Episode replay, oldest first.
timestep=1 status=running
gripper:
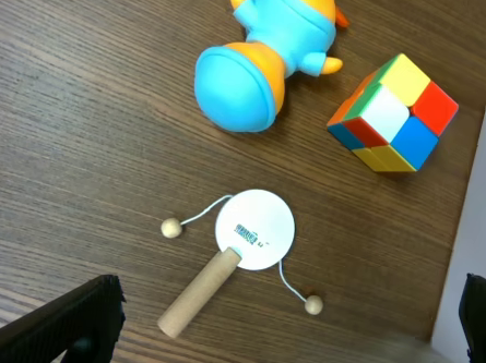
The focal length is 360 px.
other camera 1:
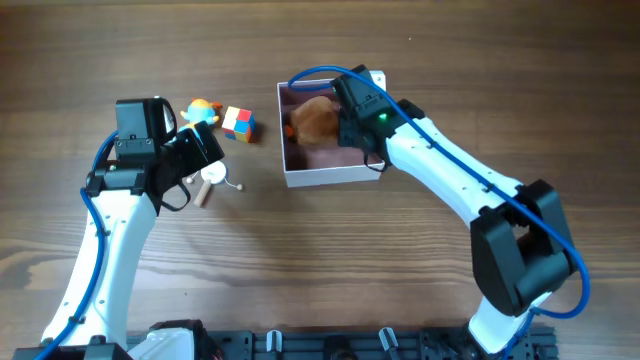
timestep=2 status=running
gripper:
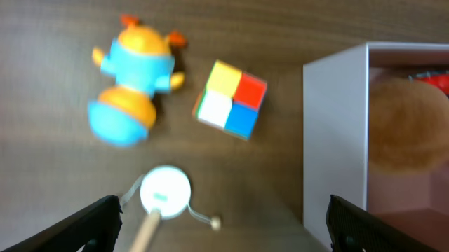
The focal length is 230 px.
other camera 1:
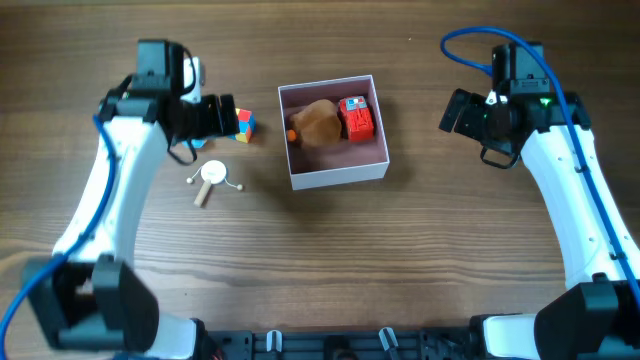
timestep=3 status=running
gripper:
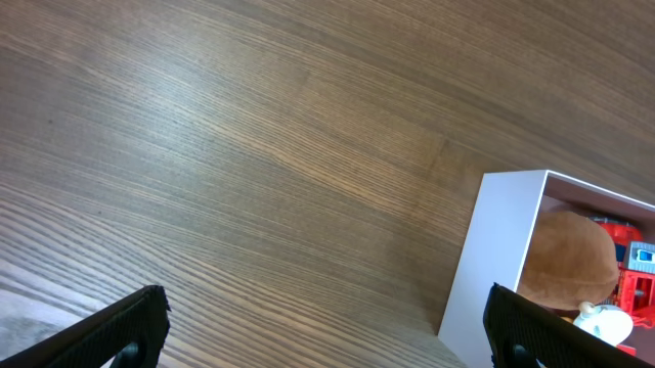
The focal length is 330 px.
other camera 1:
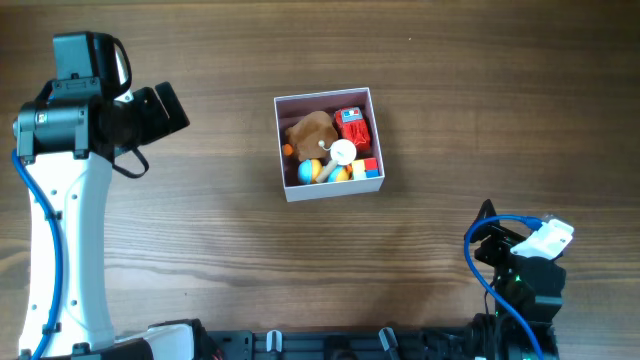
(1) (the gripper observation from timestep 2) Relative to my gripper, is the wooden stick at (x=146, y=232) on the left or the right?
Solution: Left
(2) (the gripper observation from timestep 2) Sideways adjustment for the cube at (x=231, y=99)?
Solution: Right: 7 millimeters
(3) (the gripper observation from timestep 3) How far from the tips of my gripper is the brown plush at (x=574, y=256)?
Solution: 302 millimeters
